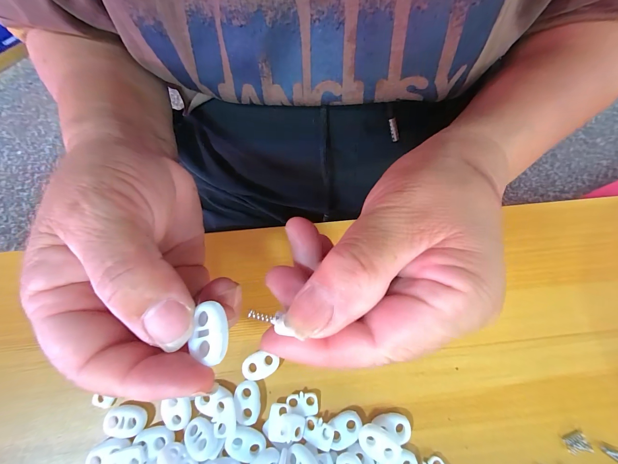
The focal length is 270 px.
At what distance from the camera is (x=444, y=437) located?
6.03 inches

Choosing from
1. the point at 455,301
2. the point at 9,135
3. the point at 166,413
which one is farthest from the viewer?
the point at 9,135

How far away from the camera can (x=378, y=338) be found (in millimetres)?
87

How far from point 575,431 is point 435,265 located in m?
0.161

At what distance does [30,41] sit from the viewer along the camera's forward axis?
20.3cm

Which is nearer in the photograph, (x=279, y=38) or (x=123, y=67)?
(x=279, y=38)

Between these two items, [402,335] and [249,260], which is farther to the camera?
[249,260]

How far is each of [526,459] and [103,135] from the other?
0.918 ft

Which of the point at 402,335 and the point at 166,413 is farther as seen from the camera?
the point at 166,413

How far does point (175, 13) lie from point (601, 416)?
333mm

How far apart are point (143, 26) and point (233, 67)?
50 millimetres

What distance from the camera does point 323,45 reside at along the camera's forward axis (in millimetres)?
162

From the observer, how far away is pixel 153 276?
0.091 meters

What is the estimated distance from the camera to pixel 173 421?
0.497ft

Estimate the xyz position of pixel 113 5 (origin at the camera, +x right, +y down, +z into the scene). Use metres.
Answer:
(-0.104, -0.120, 0.143)

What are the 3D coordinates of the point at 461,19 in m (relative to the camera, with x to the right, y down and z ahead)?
(0.076, -0.106, 0.135)

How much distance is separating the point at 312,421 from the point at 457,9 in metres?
0.231

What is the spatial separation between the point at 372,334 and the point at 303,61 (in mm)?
163

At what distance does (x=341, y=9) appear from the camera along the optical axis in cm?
15.0

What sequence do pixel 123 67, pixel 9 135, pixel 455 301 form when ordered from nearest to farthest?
pixel 455 301 → pixel 123 67 → pixel 9 135

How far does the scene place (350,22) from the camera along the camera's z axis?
0.152m

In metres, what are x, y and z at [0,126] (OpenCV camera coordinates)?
(-1.031, -0.352, 0.900)

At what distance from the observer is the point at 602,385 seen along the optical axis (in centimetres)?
16.1
